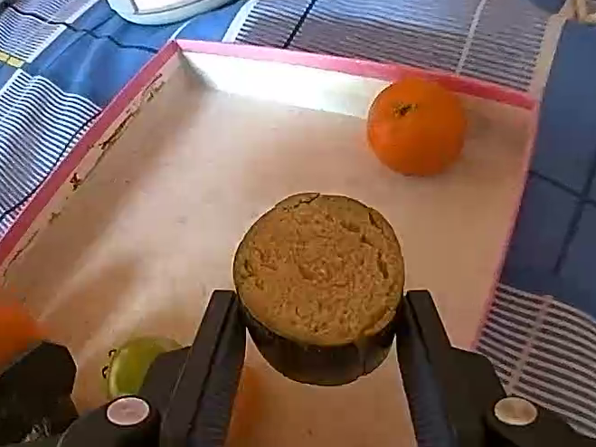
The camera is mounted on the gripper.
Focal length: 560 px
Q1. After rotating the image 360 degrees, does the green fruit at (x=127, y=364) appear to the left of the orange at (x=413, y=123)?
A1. yes

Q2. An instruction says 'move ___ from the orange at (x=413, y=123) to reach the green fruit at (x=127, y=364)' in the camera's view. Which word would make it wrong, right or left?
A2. right

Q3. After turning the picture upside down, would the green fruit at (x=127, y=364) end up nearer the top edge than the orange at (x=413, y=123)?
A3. yes

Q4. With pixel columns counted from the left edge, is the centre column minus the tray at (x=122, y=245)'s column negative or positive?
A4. positive

